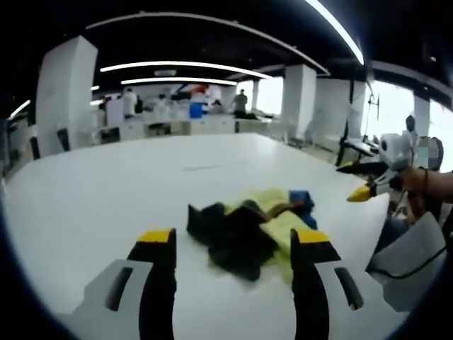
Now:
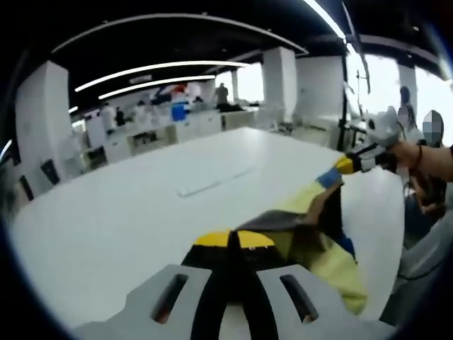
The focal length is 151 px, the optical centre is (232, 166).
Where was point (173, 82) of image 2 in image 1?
[195, 81]
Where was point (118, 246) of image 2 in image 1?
[122, 194]
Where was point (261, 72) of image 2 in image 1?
[282, 87]
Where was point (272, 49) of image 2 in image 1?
[296, 66]
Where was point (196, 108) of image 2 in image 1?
[213, 110]
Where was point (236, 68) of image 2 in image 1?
[259, 79]
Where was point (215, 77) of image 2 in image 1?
[237, 84]
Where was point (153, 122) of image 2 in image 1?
[170, 115]
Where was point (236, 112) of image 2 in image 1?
[251, 120]
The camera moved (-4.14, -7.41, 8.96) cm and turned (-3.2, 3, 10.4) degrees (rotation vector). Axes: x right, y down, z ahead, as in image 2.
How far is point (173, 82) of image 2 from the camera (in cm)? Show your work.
In image 1: (195, 81)
Lens distortion: too large to triangulate
Estimated depth: about 534.5 cm
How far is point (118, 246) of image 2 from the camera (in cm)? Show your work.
In image 1: (122, 194)
Lens distortion: too large to triangulate
Estimated depth: about 24.5 cm
